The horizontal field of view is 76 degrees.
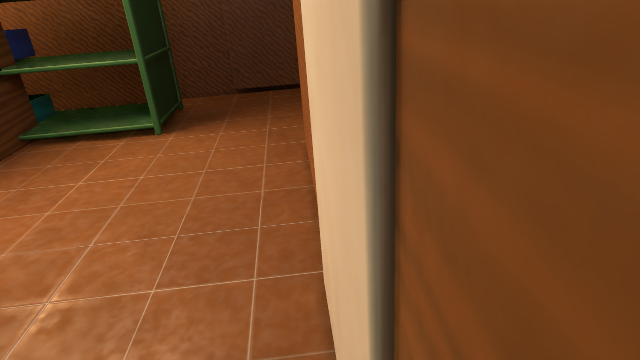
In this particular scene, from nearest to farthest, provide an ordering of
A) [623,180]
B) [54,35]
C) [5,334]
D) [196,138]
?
1. [623,180]
2. [5,334]
3. [196,138]
4. [54,35]

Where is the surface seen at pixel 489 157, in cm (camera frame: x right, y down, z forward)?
(5.7, -0.8, 13.7)

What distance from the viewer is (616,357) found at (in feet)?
0.29

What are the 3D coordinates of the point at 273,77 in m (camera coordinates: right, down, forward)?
(-0.400, -0.882, 3.499)

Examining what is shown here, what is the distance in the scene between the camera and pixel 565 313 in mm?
105

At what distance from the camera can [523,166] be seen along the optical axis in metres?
0.12

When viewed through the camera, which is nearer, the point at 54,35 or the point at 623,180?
the point at 623,180

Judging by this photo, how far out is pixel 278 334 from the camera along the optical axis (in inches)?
39.51

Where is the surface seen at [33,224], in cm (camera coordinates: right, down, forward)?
(-114.4, 17.8, 162.4)

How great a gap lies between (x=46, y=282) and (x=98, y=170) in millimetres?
978

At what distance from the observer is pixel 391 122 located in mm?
256

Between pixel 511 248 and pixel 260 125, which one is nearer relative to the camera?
pixel 511 248

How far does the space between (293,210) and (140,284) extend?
0.59m

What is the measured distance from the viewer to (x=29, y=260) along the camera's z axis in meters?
1.39

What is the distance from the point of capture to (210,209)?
163.3 cm

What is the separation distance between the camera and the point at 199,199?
172.3cm

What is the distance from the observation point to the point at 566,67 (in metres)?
0.10

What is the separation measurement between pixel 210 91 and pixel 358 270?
3466 millimetres

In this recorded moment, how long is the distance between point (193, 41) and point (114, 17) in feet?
2.05

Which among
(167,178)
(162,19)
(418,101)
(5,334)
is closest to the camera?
(418,101)

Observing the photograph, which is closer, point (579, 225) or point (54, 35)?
point (579, 225)

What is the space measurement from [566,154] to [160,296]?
123.5 centimetres

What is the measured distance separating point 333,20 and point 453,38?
217 millimetres
